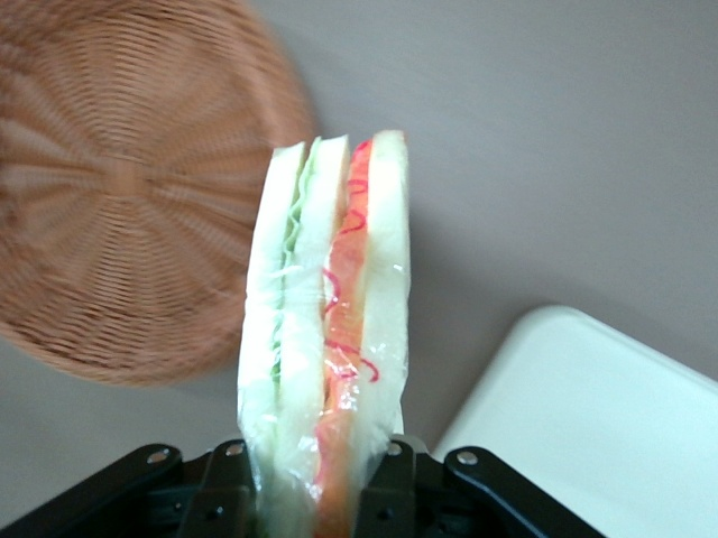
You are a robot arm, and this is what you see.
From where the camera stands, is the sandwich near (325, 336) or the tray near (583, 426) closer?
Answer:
The sandwich
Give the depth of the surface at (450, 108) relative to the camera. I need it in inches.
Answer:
11.7 in
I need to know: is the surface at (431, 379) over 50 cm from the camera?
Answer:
No
